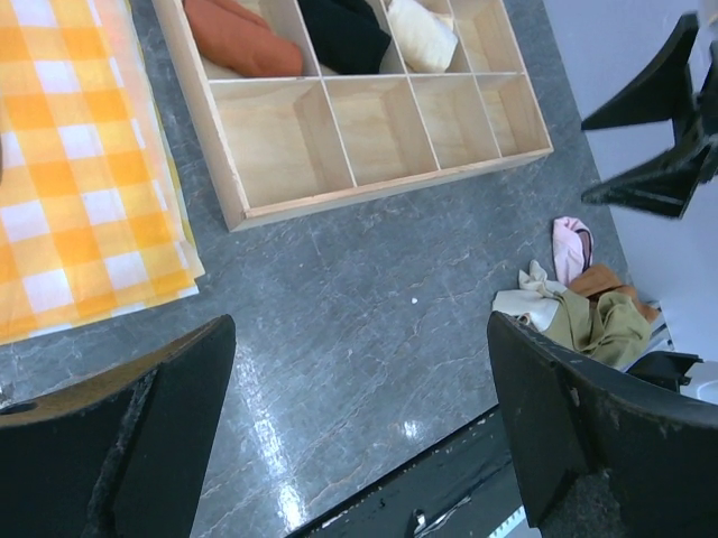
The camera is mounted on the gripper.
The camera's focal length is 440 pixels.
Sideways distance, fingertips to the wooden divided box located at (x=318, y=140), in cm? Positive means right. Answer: -4.4
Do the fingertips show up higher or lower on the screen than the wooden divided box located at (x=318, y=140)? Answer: lower
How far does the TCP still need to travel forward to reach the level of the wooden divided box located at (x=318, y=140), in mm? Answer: 292
